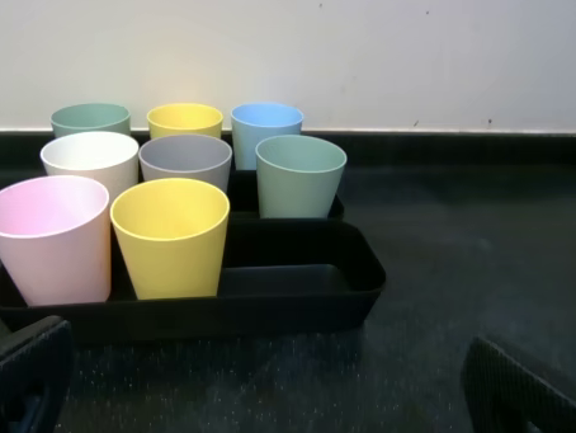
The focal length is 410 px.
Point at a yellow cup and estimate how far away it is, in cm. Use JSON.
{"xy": [170, 211], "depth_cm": 29.6}
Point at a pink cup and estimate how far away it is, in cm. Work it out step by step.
Pixel: (46, 216)
Opposite edges: (43, 179), (48, 304)
Span in pixels = sqrt((48 - 43)**2 + (304 - 179)**2) = 125 px
Real span ~ 8.5 cm
Depth = focal length * real span / span in pixels = 410 * 8.5 / 125 = 27.9 cm
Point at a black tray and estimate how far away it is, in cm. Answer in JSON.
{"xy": [302, 279], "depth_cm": 33.4}
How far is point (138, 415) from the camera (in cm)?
23.5
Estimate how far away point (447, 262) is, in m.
0.37
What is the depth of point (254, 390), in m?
0.25
